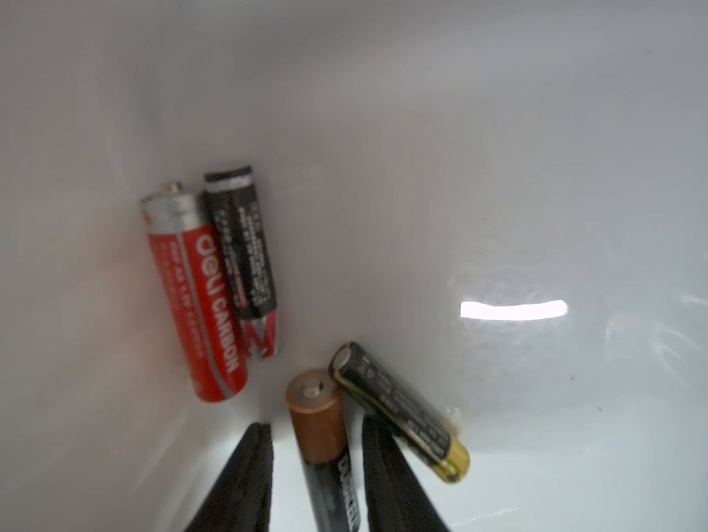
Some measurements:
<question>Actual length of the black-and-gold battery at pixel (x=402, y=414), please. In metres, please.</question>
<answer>0.048 metres</answer>
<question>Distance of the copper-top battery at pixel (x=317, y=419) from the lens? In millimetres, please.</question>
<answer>78 millimetres</answer>
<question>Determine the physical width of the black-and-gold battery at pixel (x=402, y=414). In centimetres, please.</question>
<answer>1.1 centimetres</answer>
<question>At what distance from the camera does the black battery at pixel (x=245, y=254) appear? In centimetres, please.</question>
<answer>7.1 centimetres</answer>
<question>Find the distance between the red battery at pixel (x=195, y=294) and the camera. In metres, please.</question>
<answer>0.072 metres</answer>
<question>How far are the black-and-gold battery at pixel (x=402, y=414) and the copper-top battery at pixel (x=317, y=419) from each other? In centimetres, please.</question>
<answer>2.1 centimetres</answer>
